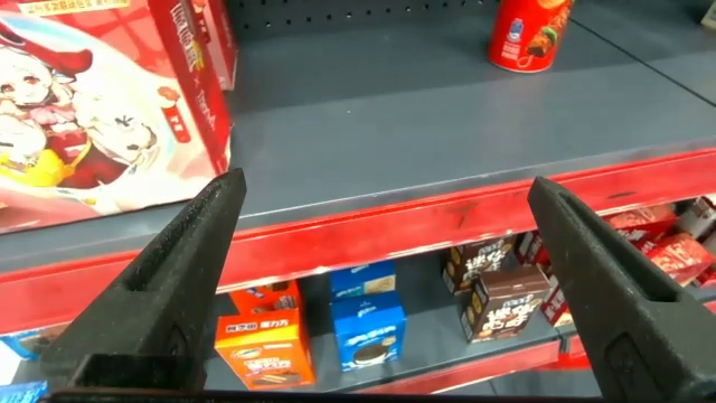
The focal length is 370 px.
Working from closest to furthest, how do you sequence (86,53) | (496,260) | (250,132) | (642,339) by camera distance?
(642,339) < (86,53) < (250,132) < (496,260)

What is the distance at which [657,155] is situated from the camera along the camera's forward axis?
11.34 inches

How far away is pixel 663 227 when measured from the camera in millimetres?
602

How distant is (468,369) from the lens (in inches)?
23.14

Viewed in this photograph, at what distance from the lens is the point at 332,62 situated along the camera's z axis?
0.385 m

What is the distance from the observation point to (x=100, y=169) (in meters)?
0.218

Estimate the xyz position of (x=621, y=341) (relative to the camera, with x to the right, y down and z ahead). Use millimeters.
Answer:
(59, 30, 81)

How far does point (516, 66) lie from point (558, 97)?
0.057 meters

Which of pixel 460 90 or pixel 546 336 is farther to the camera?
pixel 546 336

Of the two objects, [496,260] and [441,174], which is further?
[496,260]

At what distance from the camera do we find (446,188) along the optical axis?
10.24 inches

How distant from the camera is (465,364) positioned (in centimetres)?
58.0

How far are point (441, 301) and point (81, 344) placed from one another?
0.621 m

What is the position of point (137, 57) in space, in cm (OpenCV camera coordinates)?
(-10.8, -7.3, 18.1)

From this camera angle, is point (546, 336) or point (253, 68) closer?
point (253, 68)

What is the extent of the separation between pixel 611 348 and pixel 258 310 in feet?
1.817

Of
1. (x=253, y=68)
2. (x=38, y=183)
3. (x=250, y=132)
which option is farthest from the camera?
(x=253, y=68)

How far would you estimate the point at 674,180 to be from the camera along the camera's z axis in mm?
300

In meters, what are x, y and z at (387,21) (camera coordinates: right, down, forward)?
(0.038, -0.226, 0.449)

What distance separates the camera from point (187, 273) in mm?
86

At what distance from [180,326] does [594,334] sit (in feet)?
0.324

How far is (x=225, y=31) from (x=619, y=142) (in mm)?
363

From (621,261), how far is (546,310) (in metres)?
0.604
